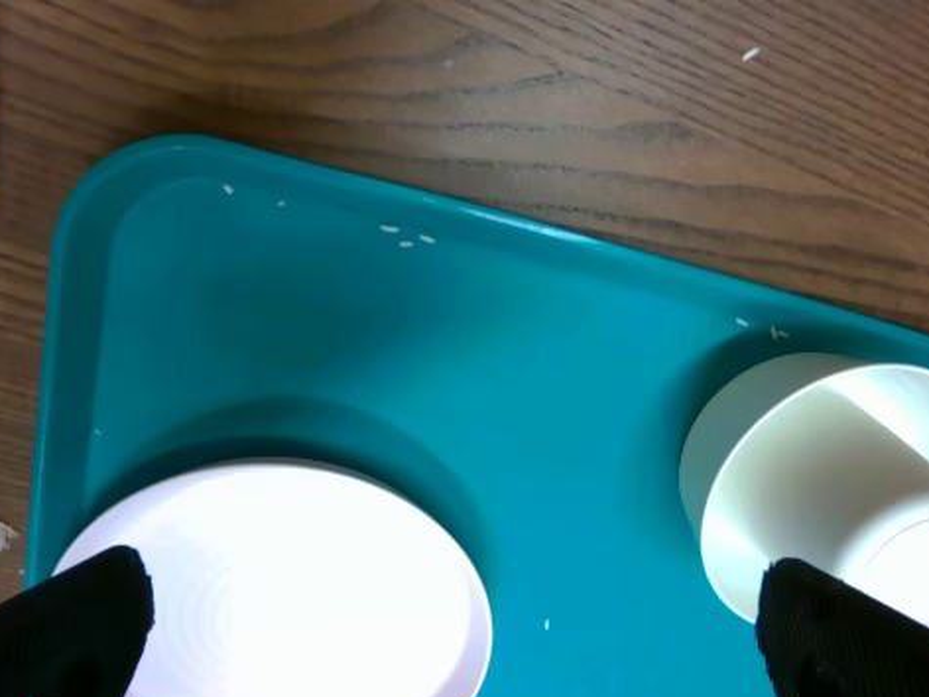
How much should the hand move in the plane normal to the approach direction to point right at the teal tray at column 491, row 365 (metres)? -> right 0.014 metres, down 0.045 metres
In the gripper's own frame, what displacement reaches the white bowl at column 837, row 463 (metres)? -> right 0.132 metres, down 0.057 metres, forward 0.110 metres
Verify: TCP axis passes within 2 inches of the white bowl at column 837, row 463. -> no
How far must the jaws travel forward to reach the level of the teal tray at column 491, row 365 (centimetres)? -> 16.0 centimetres
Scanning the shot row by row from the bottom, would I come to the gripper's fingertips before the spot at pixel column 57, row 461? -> yes
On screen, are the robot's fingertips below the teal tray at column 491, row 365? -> yes
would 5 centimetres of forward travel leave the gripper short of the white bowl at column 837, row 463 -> yes
